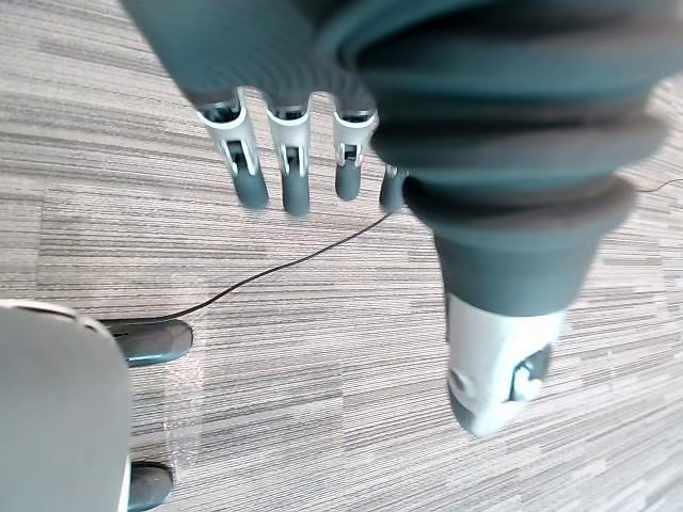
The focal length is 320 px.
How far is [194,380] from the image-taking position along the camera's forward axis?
532mm

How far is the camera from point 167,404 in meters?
0.512

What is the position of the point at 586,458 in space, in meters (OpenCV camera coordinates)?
(0.715, 0.584, 0.964)

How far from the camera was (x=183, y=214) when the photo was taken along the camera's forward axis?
21.48 inches

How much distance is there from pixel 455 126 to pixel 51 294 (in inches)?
23.87

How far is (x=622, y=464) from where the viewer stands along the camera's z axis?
105.1cm

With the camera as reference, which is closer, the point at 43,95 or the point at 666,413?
the point at 43,95

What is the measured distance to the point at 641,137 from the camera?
0.047 meters

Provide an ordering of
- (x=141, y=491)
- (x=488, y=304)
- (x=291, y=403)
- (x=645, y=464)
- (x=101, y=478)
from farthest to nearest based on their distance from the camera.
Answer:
(x=645, y=464) → (x=291, y=403) → (x=141, y=491) → (x=101, y=478) → (x=488, y=304)

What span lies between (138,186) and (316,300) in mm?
358

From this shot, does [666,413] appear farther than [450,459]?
Yes

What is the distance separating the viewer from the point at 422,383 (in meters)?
0.729

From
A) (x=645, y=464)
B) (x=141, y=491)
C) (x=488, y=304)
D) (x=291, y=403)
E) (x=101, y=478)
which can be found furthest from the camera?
(x=645, y=464)

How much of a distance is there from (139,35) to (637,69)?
2.401ft

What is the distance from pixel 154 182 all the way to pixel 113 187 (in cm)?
5.6

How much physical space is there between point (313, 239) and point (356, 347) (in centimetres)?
24.0

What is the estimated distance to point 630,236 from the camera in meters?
1.227

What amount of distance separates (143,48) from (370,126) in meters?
0.628

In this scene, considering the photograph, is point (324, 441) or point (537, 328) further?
point (324, 441)

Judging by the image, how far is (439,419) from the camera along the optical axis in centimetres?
74.0

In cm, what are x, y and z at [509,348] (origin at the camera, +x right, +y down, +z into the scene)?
(3.4, 1.8, 6.9)

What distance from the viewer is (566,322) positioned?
98.8 cm

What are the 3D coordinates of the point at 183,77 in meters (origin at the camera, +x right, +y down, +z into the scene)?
(-0.038, -0.043, 0.074)
